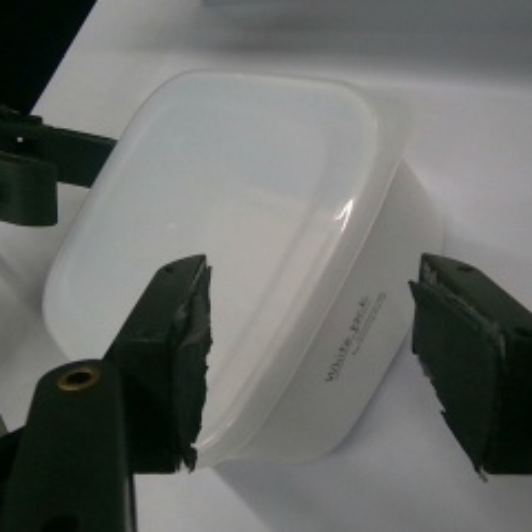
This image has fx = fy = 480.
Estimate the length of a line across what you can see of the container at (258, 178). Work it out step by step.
Actual span ≈ 12.9 cm
Opposite edges: (103, 173), (400, 346)
Span in pixels = √((400 − 103)² + (346 − 173)²) = 344 px
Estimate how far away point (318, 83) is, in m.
0.134
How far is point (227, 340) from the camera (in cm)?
12.3
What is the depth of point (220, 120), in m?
0.156
